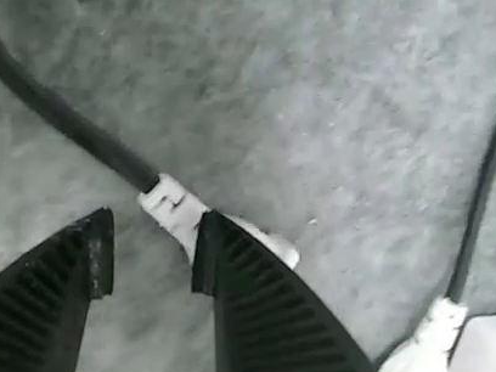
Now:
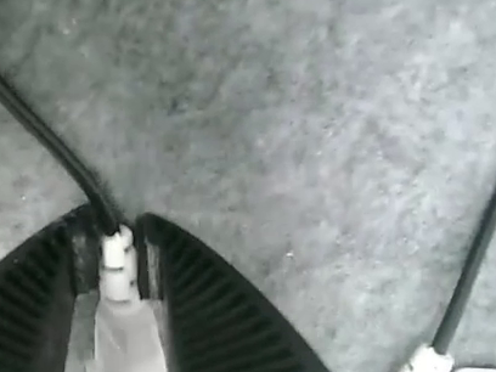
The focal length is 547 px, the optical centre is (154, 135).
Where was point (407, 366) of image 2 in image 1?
[426, 318]
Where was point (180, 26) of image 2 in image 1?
[202, 18]
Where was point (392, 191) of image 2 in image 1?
[399, 154]
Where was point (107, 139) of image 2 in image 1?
[143, 128]
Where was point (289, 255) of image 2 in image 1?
[313, 222]
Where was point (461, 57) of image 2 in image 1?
[448, 26]
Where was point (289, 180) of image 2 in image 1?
[308, 151]
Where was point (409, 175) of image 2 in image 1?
[412, 138]
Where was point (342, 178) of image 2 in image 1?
[354, 145]
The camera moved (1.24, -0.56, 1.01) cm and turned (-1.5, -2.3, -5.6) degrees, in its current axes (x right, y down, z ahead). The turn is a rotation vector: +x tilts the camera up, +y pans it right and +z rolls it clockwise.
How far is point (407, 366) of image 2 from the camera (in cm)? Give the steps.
Same point in image 1: (426, 318)
Lens distortion: small
Corrected for the turn = (426, 318) rotated by (1.5, 2.3, 5.6) degrees = (432, 333)
Shift in y = 333 - 366 = -33 px
Pixels from centre = 333 - 135 = 198 px
Depth = (focal length * move down - pixels from centre * move ahead) / shift = (547 * (-0.56) - 198 * 1.01) / (-33) = (-306.32 - 199.98) / (-33) = -506.3 / (-33) = 15.3 cm
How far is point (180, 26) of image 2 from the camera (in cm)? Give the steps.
Same point in image 1: (202, 18)
Lens distortion: small
Corrected for the turn = (202, 18) rotated by (1.5, 2.3, 5.6) degrees = (237, 9)
Shift in x = 237 - 180 = 57 px
Pixels from centre = 237 - 154 = 83 px
Depth = (focal length * move right - pixels from centre * move ahead) / shift = (547 * 1.24 - 83 * 1.01) / 57 = (678.28 - 83.83) / 57 = 594.45 / 57 = 10.4 cm
